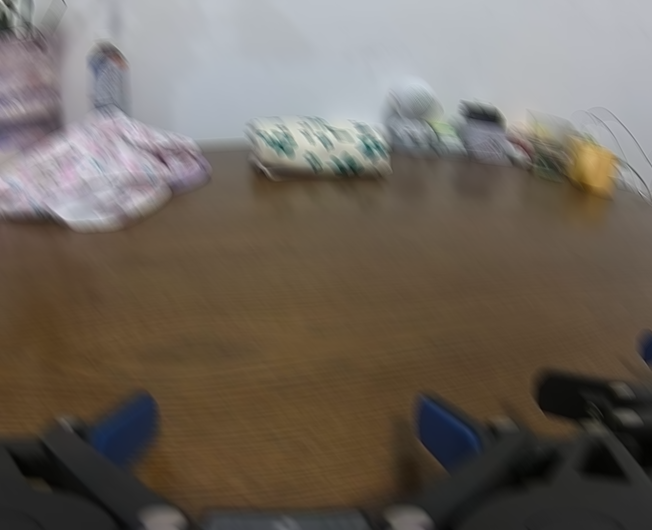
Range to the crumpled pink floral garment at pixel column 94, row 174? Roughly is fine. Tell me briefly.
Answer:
Roughly 36 cm from the viewpoint.
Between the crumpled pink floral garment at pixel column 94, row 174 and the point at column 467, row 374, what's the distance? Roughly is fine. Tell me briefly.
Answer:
37 cm
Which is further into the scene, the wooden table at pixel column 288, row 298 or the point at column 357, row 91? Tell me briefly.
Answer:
the point at column 357, row 91
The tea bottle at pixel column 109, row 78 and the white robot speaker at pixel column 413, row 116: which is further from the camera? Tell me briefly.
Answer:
The white robot speaker, it's more distant.
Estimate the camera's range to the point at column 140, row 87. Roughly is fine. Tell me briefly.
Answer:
Maybe 64 cm.
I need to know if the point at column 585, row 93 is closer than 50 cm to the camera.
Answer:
nope
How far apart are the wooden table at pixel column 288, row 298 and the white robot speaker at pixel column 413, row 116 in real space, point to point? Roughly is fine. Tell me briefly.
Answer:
Close to 58 cm.
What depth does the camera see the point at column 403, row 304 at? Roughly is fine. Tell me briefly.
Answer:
The camera is 26 cm from the point at column 403, row 304.
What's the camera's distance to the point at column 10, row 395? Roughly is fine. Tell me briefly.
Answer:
Maybe 16 cm.
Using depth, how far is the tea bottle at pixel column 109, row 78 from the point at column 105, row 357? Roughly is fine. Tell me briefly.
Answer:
Around 55 cm, point to point.
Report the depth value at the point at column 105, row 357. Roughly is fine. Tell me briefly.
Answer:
19 cm or so.
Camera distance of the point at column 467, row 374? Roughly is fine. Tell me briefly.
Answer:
Its depth is about 20 cm.
